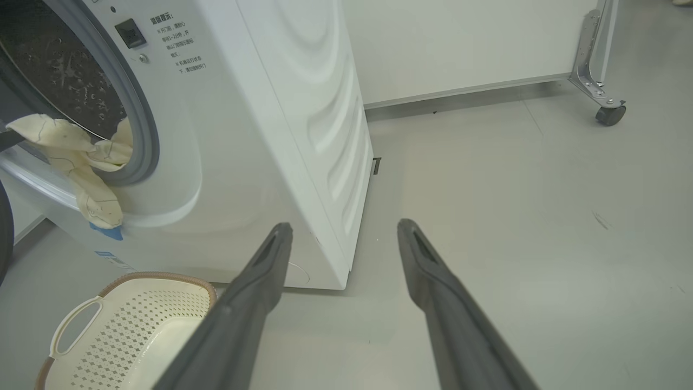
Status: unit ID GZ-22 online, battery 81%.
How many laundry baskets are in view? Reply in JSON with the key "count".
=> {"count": 1}
Checking: how far is the white side handle at (76, 325) from my camera right now? No need to be exact.
=> 45 centimeters
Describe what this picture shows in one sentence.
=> A gripper's two dark fingers point toward a grey floor beside a white front-loading washing machine with cream fabric hanging from its door opening, and a cream laundry basket with a brown rim sits in front of it.
If I drew a straight line from the printed text at (184, 45) to the washing machine at (260, 136), how long would it be? No need to be exact.
=> 10 centimeters
Quick one: how much further out is the pale panel at (460, 43) than the printed text at (184, 45)? No need to be exact.
=> 54 centimeters
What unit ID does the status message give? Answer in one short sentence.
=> The unit ID is GZ-22.
Estimate the distance from the camera to the caster at (609, 115). No need to be exact.
=> 65 centimeters
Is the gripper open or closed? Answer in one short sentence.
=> The gripper is open.
